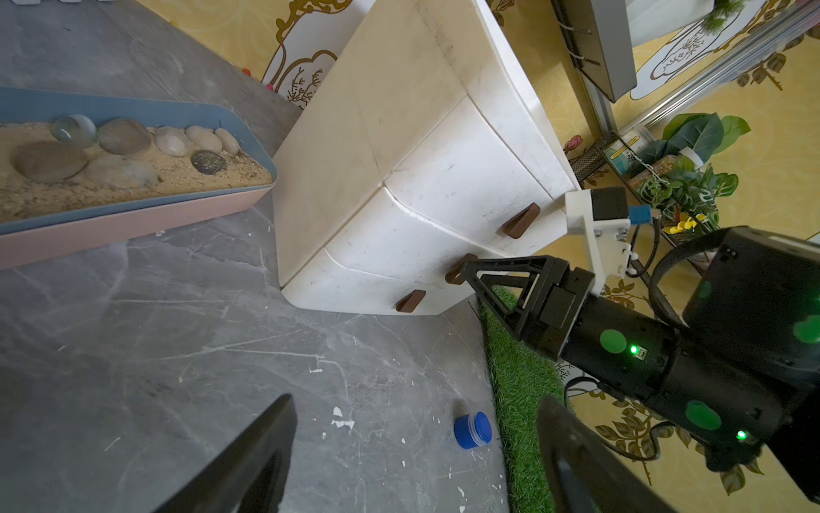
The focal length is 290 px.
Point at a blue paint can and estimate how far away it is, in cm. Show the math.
Pixel: (474, 430)
Opposite edges: (455, 435), (490, 425)
Size in pixels = √((490 - 455)² + (435 - 425)²) = 36 px
True size ≈ 4.5 cm
Distance = focal length · true size / size in pixels = 290 · 4.5 / 36 = 36.2 cm
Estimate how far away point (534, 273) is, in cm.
24.8
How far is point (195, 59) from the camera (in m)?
0.351
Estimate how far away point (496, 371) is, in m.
0.479
